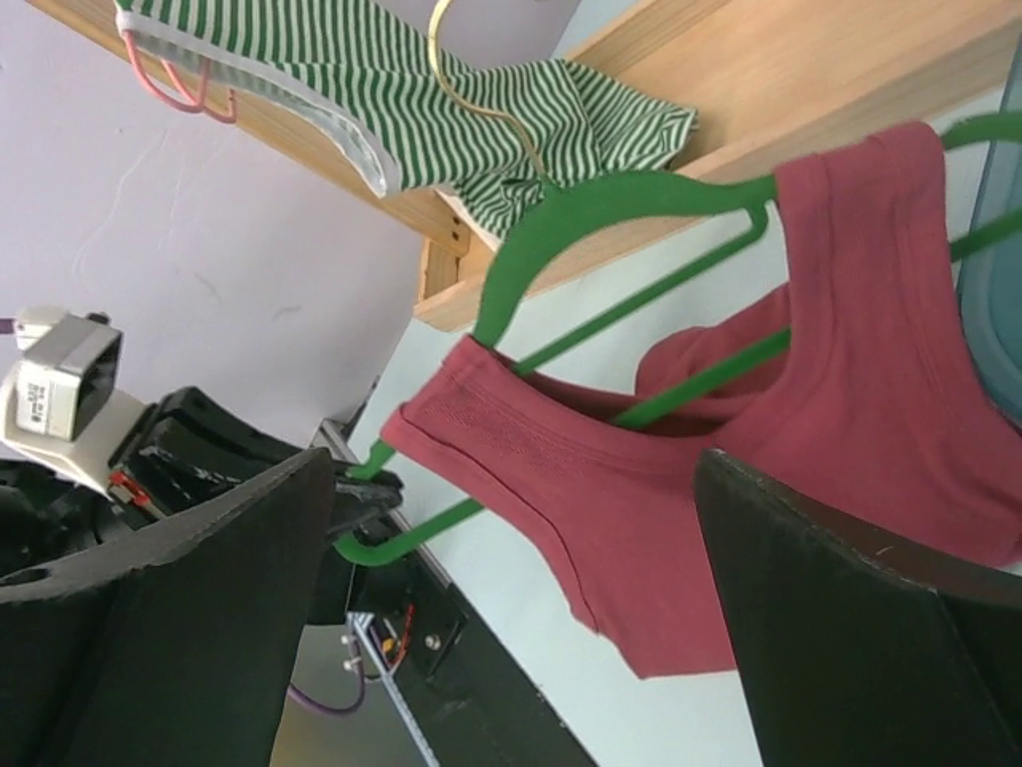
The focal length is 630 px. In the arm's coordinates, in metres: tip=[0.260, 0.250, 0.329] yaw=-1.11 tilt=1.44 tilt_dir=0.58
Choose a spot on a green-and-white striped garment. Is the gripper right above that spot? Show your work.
Green-and-white striped garment: at (339, 63)
Spot straight below the gripper: (891, 609)
Offset right in the picture ≈ -0.170 m
Offset up in the picture ≈ 0.337 m
Picture right, in the arm's axes = (cos(yaw), sin(yaw)) = (cos(-1.11), sin(-1.11)) = (0.445, -0.896)
Picture up, in the arm's axes = (-sin(yaw), cos(yaw)) = (0.896, 0.445)
Move = offset right × picture right + offset up × picture up = -0.170 × (0.445, -0.896) + 0.337 × (0.896, 0.445) = (0.226, 0.302) m
New position = tip + move = (0.260, 0.250) + (0.226, 0.302) = (0.486, 0.552) m
Length of the move = √(0.226² + 0.302²) = 0.377 m
Lined up (within 0.02 m)? 0.377 ≥ 0.02, so no
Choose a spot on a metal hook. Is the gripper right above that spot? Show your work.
Metal hook: at (513, 120)
Spot straight below the gripper: (891, 609)
Offset right in the picture ≈ -0.129 m
Offset up in the picture ≈ 0.362 m
Picture right, in the arm's axes = (cos(yaw), sin(yaw)) = (cos(-1.11), sin(-1.11)) = (0.445, -0.896)
Picture up, in the arm's axes = (-sin(yaw), cos(yaw)) = (0.896, 0.445)
Move = offset right × picture right + offset up × picture up = -0.129 × (0.445, -0.896) + 0.362 × (0.896, 0.445) = (0.267, 0.277) m
New position = tip + move = (0.260, 0.250) + (0.267, 0.277) = (0.527, 0.527) m
Length of the move = √(0.267² + 0.277²) = 0.385 m
Lined up (within 0.02 m)? 0.385 ≥ 0.02, so no
